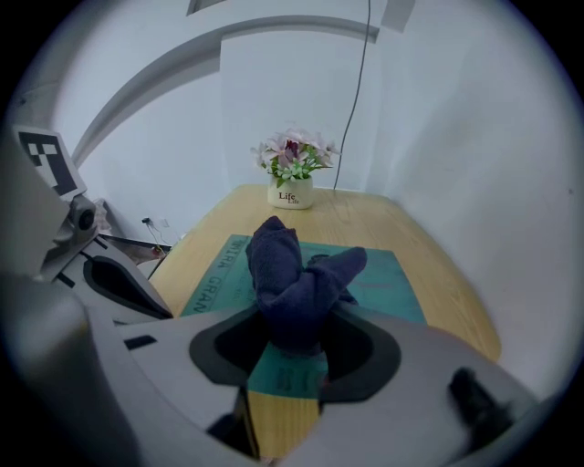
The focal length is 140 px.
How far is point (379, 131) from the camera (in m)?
0.44
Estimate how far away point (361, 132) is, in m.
0.47
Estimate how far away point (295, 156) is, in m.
0.27
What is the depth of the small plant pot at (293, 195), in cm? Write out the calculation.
Physical size ≈ 11.8 cm
Edges: (267, 193), (313, 193)
Size in pixels = 313 − 267 = 46 px
Distance = focal length × physical size ÷ size in pixels = 140 × 11.8 ÷ 46 = 35.9 cm
